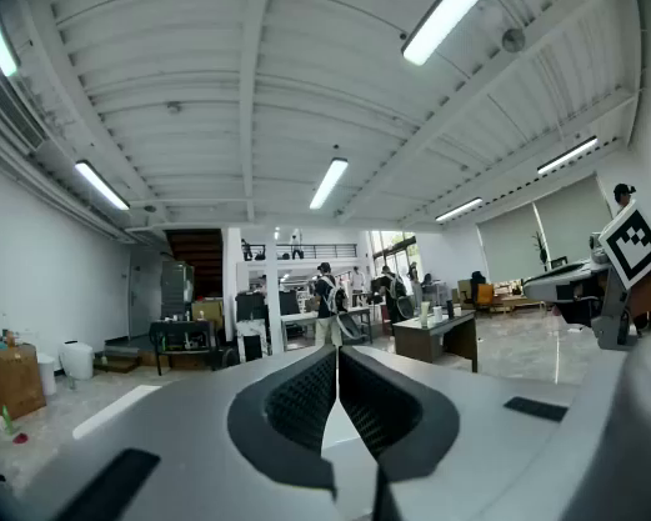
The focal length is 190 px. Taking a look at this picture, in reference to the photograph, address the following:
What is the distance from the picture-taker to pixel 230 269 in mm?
3650

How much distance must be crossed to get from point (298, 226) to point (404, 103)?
282.6 cm

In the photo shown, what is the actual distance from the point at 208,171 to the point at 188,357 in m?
3.009

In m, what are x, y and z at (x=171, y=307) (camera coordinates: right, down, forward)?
(-2.805, 0.879, 2.897)

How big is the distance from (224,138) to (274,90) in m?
0.782

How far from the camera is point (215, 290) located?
4.124 metres

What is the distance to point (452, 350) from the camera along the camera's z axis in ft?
5.885

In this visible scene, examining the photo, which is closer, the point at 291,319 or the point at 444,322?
the point at 444,322

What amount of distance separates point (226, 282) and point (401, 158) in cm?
352.1

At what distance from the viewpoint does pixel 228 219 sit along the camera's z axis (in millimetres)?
3278

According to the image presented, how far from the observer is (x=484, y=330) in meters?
2.825

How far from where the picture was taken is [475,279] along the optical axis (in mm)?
4244

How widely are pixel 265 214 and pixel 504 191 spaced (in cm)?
525.9

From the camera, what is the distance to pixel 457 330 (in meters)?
1.740

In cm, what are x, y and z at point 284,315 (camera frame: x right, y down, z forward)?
(-79.2, 105.5, 352.4)

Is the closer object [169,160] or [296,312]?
[169,160]

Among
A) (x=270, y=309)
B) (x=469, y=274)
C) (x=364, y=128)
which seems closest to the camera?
(x=364, y=128)

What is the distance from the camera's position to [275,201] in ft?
10.610

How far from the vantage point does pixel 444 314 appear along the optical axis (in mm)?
1586

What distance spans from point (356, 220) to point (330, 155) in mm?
2213

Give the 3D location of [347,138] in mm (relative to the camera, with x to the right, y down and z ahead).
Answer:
(243, -1381, 1884)

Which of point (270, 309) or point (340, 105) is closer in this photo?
point (340, 105)

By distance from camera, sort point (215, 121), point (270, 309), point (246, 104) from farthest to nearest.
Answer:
point (270, 309)
point (215, 121)
point (246, 104)
